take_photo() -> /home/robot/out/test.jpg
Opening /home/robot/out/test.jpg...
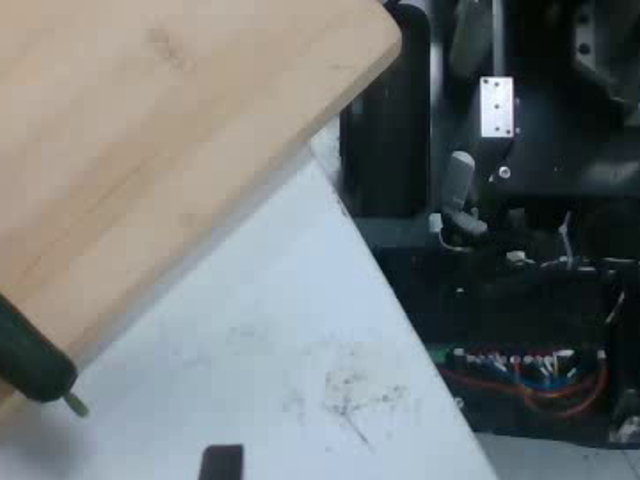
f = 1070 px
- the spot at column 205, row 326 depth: 39.3 centimeters
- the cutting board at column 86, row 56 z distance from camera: 41.1 centimeters
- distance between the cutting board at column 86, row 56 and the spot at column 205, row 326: 11.3 centimeters
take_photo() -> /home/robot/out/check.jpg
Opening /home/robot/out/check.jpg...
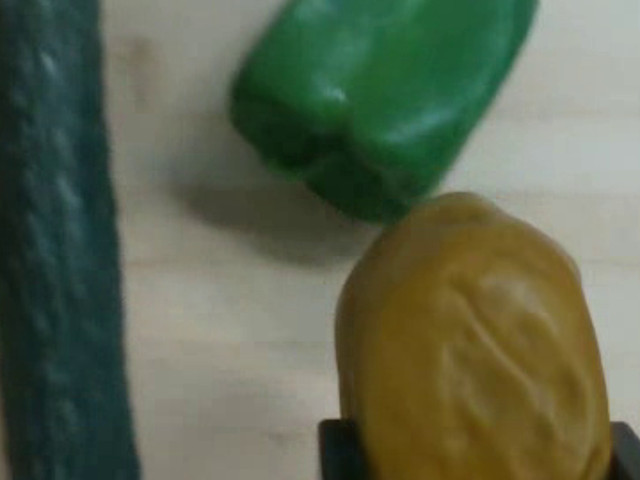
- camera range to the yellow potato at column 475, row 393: 16.5 centimeters
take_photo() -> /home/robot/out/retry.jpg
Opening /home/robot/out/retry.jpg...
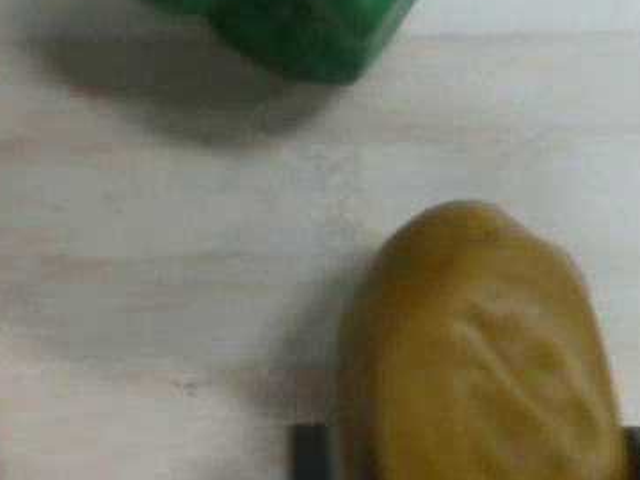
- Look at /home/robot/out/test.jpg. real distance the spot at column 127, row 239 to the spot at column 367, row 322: 9.3 centimeters
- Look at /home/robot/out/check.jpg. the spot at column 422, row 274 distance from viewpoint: 17.6 centimeters
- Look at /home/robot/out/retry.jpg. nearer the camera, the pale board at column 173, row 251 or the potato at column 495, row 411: the potato
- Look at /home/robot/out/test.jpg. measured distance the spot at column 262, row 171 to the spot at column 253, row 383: 7.9 centimeters
